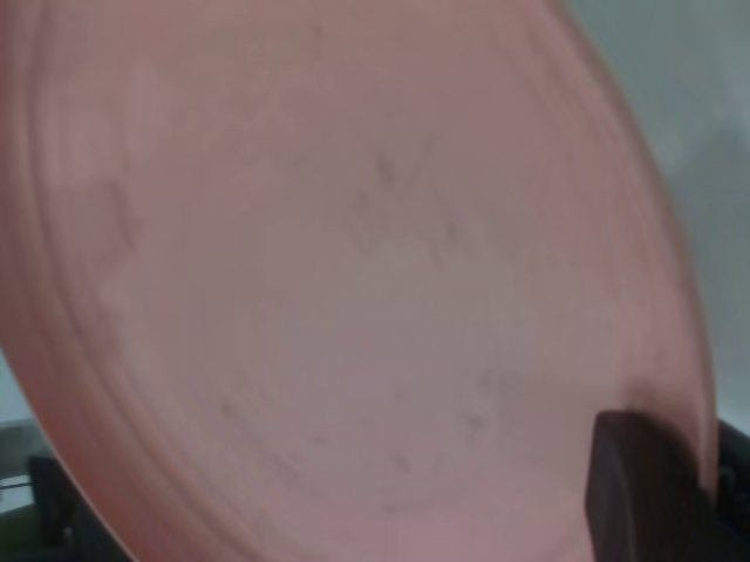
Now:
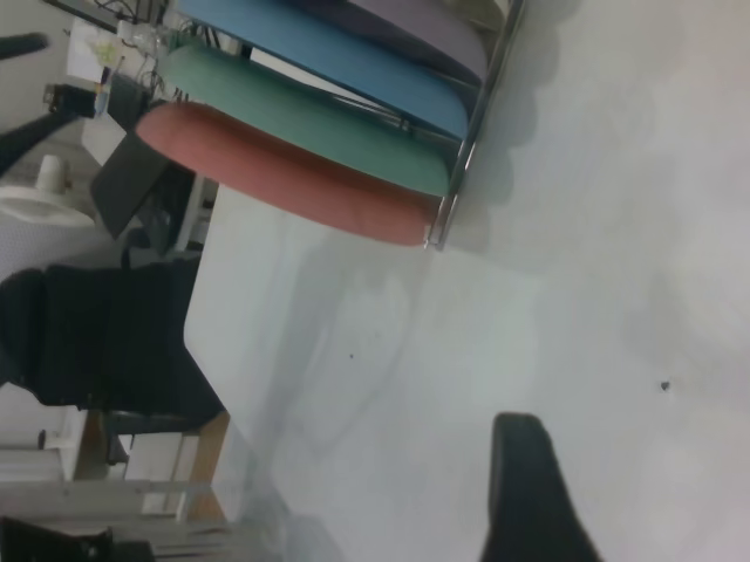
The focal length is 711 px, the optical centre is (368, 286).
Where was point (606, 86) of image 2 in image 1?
out of view
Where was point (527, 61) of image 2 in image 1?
out of view
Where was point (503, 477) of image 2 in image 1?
on the gripper
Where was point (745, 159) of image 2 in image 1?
out of view
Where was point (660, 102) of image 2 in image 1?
out of view
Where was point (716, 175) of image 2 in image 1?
out of view
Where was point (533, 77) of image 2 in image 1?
out of view
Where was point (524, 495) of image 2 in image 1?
on the gripper
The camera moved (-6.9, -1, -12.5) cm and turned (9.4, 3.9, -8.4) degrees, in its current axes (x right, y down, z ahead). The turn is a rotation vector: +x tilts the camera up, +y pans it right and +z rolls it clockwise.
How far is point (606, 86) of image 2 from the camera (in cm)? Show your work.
Same point in image 1: out of view, so can't triangulate
Estimated depth ≈ 40.0 cm
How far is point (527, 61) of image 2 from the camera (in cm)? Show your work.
Same point in image 1: out of view, so can't triangulate
Estimated depth ≈ 45.8 cm
